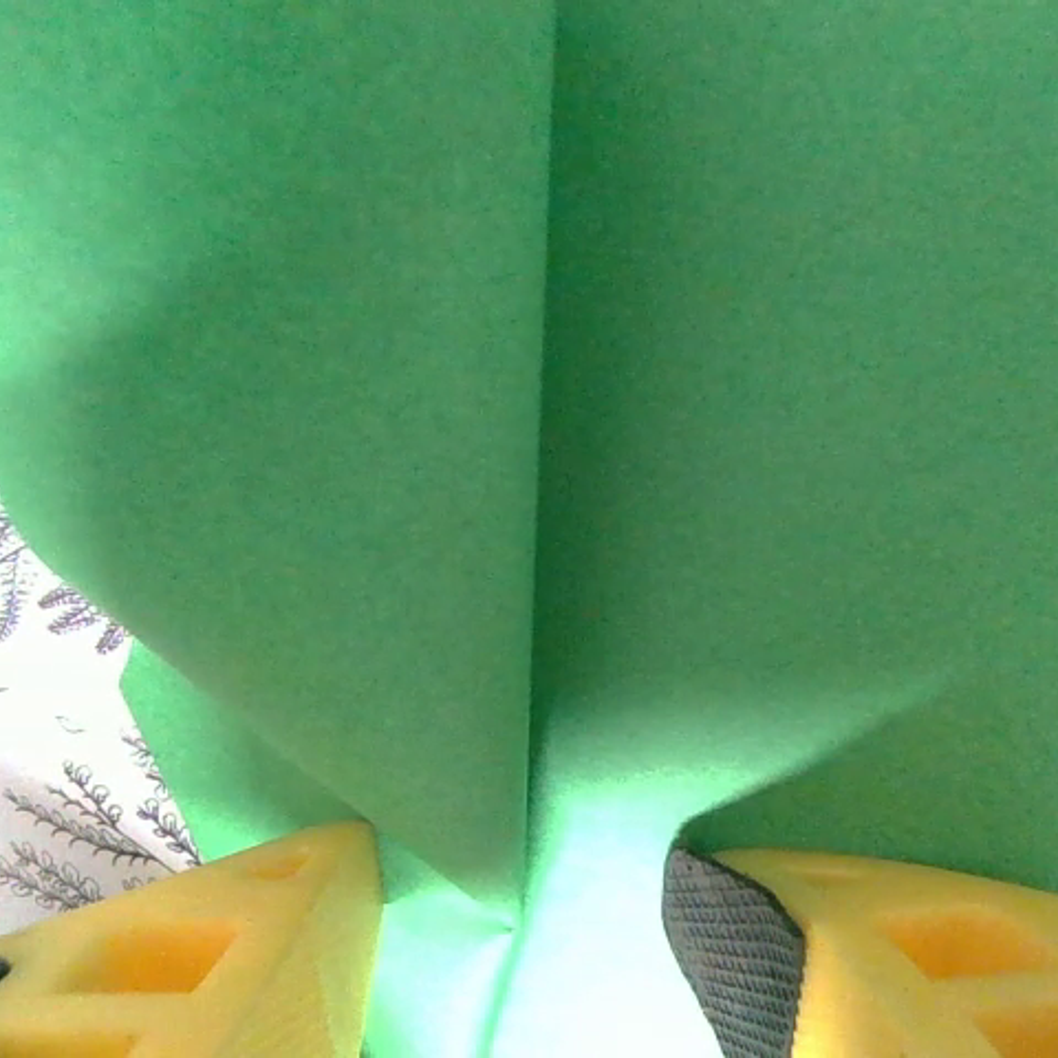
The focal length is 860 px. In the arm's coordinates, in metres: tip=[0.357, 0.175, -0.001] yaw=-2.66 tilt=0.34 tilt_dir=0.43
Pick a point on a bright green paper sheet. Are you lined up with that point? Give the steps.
Bright green paper sheet: at (594, 428)
Where the gripper would land: (564, 854)
Error right in the image ~ 0.004 m
Error up in the image ~ 0.050 m
Image right, in the arm's axes = (cos(yaw), sin(yaw)) = (cos(-2.66), sin(-2.66)) = (-0.886, -0.463)
Image up, in the arm's axes = (-sin(yaw), cos(yaw)) = (0.463, -0.886)
Move = error right * image right + error up * image up = 0.004 * (-0.886, -0.463) + 0.050 * (0.463, -0.886) = (0.020, -0.046) m
New position = tip + move = (0.357, 0.175) + (0.020, -0.046) = (0.377, 0.129) m
Length of the move = sqrt(0.020**2 + (-0.046)**2) = 0.050 m
Lined up (within 0.02 m)? 0.050 >= 0.02, so no
